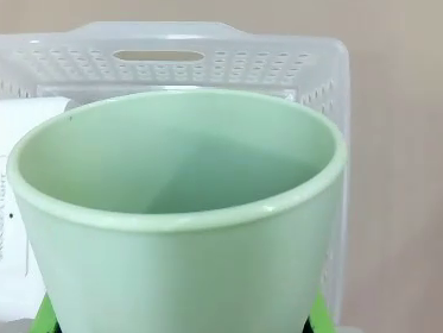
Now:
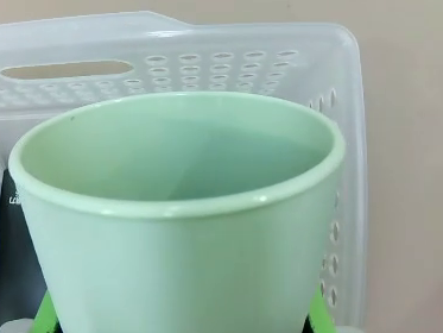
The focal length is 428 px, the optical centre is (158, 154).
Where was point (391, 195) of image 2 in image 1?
[371, 162]
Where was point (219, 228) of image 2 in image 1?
moved
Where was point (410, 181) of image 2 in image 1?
[385, 153]
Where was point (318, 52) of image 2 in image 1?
[323, 56]
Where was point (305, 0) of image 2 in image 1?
[316, 19]
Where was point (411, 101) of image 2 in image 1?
[388, 96]
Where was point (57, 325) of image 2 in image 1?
on the gripper
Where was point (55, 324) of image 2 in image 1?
on the gripper
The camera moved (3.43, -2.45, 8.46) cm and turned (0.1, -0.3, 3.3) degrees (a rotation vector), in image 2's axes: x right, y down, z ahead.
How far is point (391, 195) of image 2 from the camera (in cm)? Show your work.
Same point in image 1: (371, 162)
Lens distortion: too large to triangulate
Estimated depth ≈ 20.6 cm
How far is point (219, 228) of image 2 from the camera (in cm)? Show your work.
Same point in image 1: it moved, so can't triangulate
Estimated depth ≈ 6.8 cm
